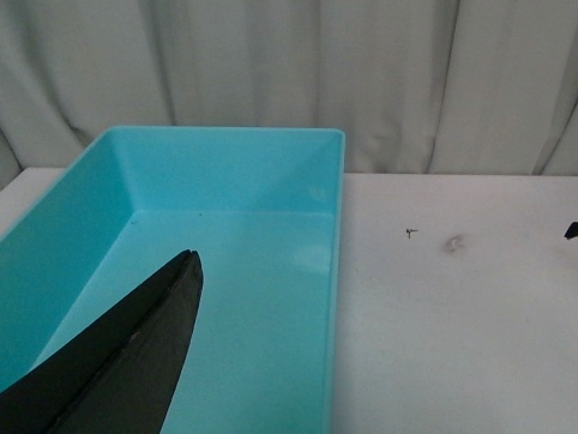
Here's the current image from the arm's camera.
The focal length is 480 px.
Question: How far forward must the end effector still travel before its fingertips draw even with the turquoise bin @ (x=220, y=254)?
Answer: Still 10.9 inches.

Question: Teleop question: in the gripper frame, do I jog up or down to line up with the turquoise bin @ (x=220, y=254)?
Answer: The gripper should go down.

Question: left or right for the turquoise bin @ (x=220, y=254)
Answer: Left, no doubt.

